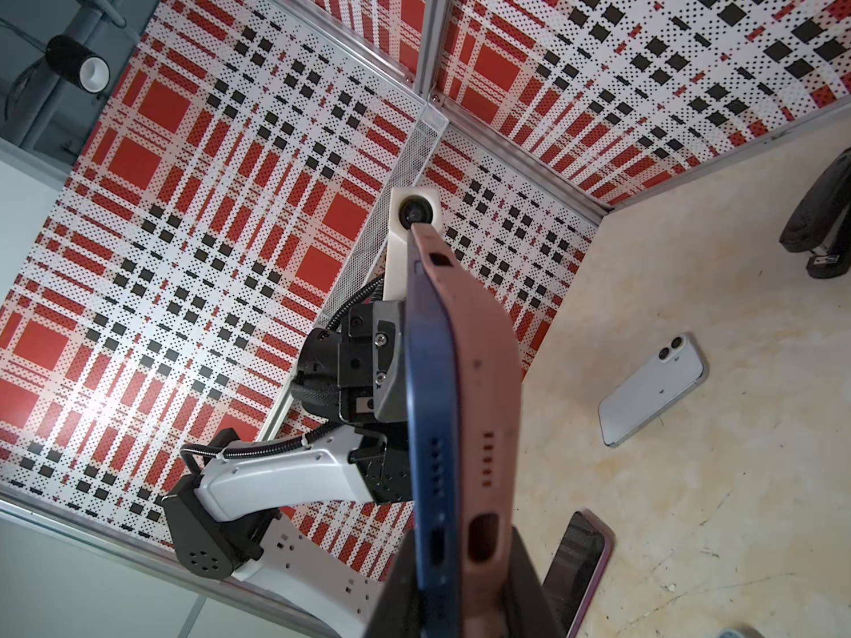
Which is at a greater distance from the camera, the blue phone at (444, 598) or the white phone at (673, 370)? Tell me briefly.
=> The farther one is the white phone.
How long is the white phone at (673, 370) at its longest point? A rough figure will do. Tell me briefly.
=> It comes to about 15 cm.
